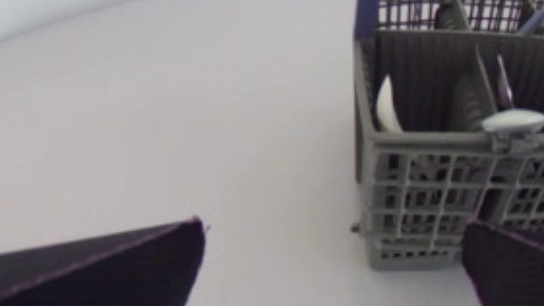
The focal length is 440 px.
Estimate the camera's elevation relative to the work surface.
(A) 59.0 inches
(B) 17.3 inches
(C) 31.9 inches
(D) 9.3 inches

(D) 9.3 inches

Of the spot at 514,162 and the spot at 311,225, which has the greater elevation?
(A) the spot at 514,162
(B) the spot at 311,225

(A) the spot at 514,162

